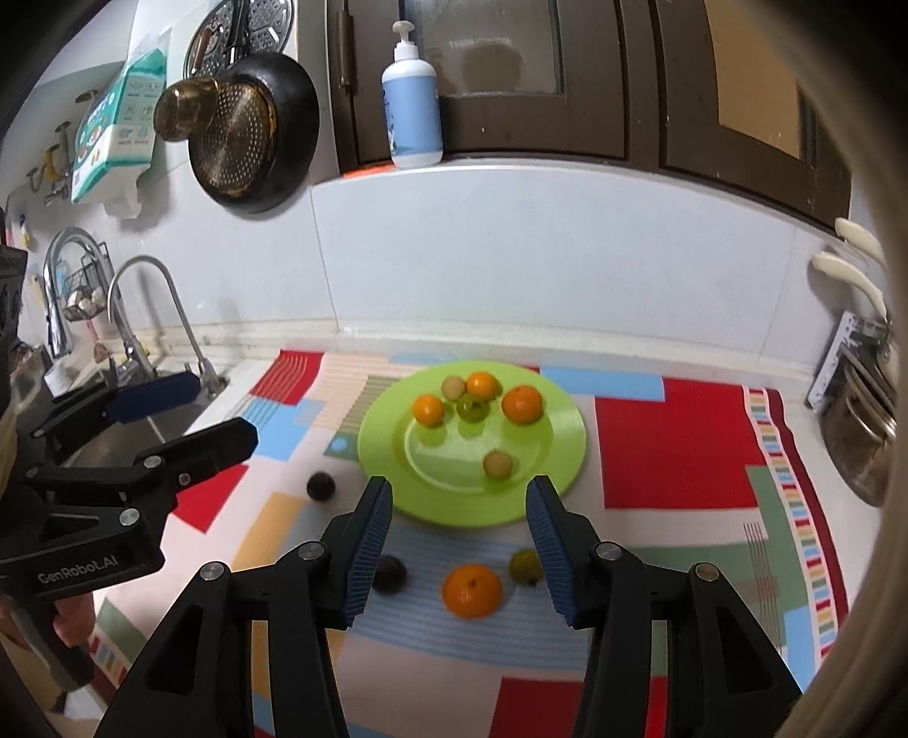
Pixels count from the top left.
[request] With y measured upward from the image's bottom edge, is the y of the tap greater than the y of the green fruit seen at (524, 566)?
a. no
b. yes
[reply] b
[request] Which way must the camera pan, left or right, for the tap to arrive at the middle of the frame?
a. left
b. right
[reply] a
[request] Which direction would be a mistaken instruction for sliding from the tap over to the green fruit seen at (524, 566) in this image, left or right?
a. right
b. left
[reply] b
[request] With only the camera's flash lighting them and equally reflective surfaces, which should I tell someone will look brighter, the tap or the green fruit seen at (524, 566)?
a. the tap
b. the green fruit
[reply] b
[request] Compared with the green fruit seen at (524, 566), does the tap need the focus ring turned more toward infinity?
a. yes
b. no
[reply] a
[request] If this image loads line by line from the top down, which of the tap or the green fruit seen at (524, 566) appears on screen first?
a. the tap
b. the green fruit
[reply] a
